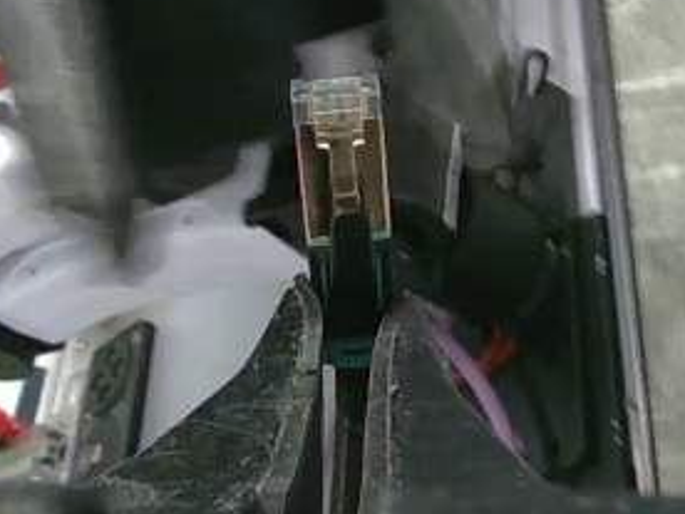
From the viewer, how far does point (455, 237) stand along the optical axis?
15.16 inches

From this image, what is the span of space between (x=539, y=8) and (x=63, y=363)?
51.4 centimetres

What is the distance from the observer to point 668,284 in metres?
0.400

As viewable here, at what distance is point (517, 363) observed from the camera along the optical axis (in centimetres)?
44.0

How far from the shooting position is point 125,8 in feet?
0.610

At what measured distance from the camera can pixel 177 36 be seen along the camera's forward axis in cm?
18.9

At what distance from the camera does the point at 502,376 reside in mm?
444

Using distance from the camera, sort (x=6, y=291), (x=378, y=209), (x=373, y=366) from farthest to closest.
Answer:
(x=6, y=291) → (x=378, y=209) → (x=373, y=366)

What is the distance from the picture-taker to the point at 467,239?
0.400 meters

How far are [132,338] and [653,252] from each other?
0.459 m

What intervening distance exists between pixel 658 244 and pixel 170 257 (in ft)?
0.692

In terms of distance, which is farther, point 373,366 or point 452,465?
point 373,366

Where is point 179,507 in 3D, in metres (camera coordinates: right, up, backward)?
(-0.011, -0.018, -0.071)

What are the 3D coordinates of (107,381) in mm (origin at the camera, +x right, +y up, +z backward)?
(-179, -94, -765)

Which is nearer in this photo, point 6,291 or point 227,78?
point 227,78

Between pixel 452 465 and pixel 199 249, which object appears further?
pixel 199 249

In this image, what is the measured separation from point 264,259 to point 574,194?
0.495ft

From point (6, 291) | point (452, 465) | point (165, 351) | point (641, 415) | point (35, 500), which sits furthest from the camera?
point (165, 351)

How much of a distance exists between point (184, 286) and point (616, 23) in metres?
0.252

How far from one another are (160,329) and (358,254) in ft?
2.101

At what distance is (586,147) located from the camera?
0.462m

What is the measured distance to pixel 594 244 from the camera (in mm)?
433

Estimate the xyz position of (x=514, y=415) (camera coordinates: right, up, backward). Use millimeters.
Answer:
(75, -69, -428)
